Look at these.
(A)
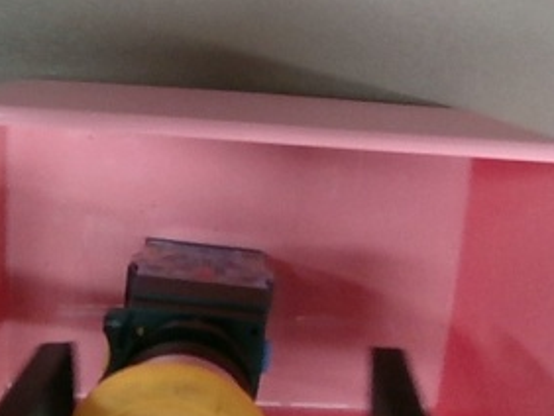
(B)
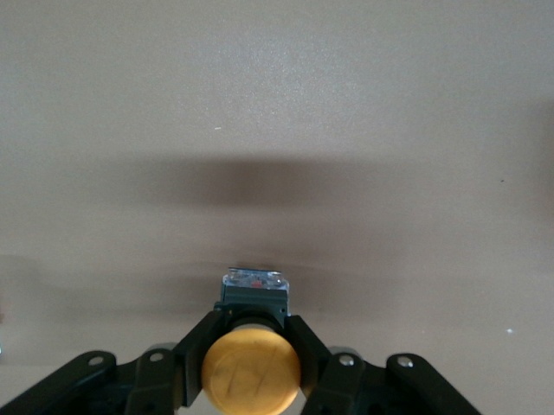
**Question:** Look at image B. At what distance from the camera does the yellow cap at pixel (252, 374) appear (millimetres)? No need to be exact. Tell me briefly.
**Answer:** 124 millimeters or so.

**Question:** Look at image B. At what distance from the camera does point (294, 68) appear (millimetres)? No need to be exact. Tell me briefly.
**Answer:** It's roughly 191 millimeters from the lens.

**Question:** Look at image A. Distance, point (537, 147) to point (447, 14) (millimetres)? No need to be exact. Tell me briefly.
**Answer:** I'd say 66 millimeters.

